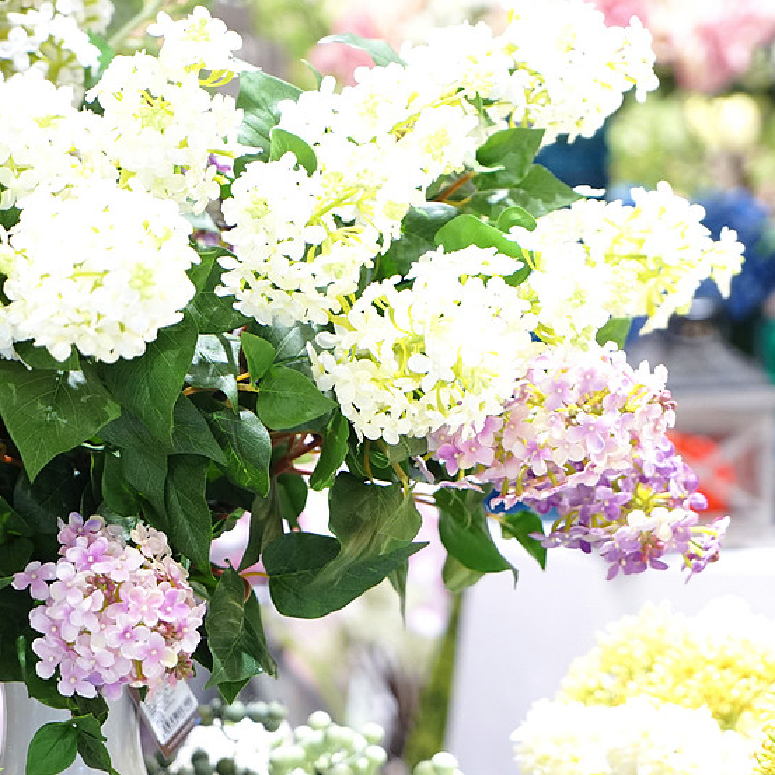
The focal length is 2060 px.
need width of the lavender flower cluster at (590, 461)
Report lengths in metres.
0.146 metres

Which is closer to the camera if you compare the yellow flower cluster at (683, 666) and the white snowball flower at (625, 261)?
the white snowball flower

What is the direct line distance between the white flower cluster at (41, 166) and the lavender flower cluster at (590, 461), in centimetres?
34.8 centimetres

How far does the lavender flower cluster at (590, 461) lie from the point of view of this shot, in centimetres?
117.6 centimetres

